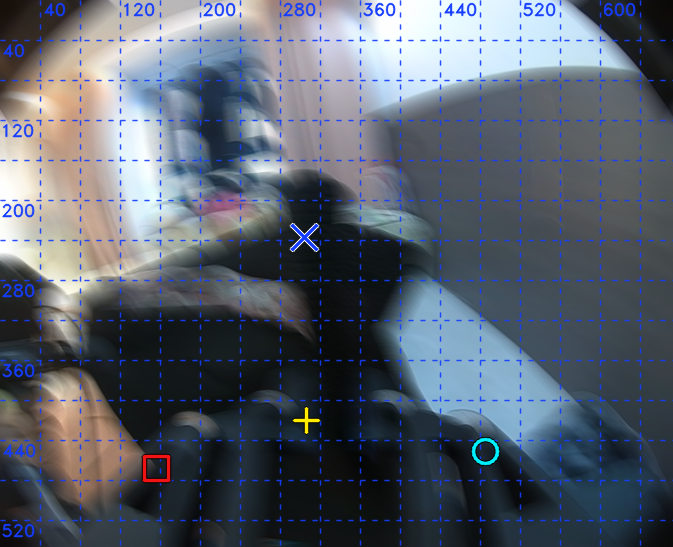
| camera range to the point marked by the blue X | 67 millimeters |
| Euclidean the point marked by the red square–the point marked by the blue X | 73 millimeters |
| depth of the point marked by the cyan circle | 48 millimeters |
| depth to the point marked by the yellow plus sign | 69 millimeters |
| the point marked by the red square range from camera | 43 millimeters |
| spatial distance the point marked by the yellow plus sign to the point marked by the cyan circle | 50 millimeters |
